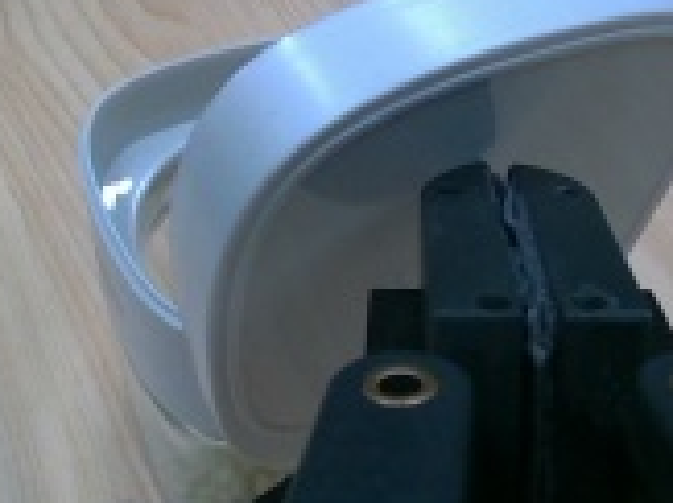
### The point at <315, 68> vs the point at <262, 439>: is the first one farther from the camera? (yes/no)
no

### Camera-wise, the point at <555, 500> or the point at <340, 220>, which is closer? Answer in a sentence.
Weighing the point at <555, 500> against the point at <340, 220> for camera distance, the nearer is the point at <555, 500>.

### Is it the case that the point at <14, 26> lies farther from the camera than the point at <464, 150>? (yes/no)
yes

